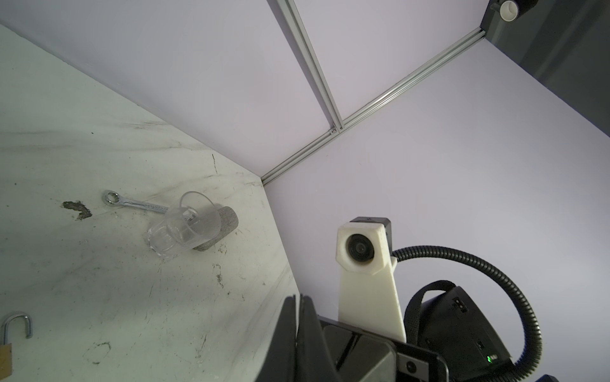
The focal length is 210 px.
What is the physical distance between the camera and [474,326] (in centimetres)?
17.4

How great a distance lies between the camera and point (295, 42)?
20.30 inches

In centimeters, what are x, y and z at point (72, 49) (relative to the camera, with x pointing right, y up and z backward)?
(-41.0, 23.5, -38.7)

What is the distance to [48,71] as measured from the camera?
34.4 centimetres

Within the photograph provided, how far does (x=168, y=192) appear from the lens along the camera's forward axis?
1.439ft

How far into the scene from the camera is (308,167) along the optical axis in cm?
90.0

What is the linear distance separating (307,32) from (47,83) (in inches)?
19.18

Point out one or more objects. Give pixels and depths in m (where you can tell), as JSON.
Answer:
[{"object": "wrench", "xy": [132, 202], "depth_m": 0.354}, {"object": "clear glass", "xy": [185, 226]}]

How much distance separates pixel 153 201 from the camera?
0.398 m

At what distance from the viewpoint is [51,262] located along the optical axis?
242 mm

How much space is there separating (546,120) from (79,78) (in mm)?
1132

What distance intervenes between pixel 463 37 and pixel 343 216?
2.337 feet

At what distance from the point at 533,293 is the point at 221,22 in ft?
3.145

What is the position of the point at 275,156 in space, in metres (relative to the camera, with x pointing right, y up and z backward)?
(-0.098, 0.119, -0.874)

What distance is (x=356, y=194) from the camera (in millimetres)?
794

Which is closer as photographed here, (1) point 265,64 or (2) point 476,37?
(1) point 265,64

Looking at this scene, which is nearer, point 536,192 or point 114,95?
point 114,95

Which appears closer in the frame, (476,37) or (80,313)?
(80,313)
